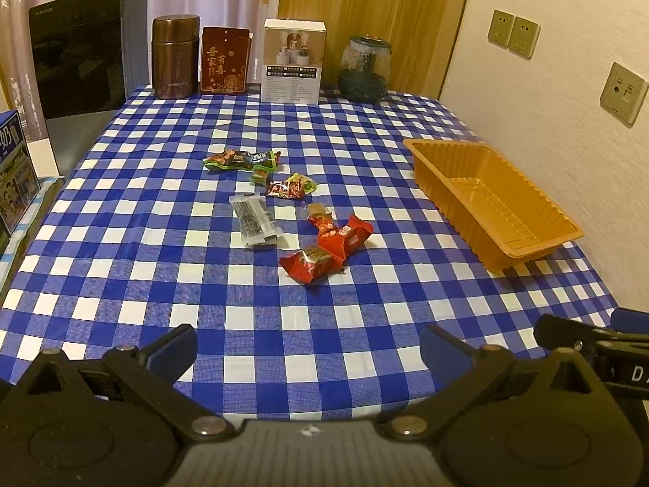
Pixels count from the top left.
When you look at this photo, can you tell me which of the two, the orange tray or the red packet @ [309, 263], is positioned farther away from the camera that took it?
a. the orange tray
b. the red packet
a
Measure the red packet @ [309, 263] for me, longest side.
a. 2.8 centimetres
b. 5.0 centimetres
b
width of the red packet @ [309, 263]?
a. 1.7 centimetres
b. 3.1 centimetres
b
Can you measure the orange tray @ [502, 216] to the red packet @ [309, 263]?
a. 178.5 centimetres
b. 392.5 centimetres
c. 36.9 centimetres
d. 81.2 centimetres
c
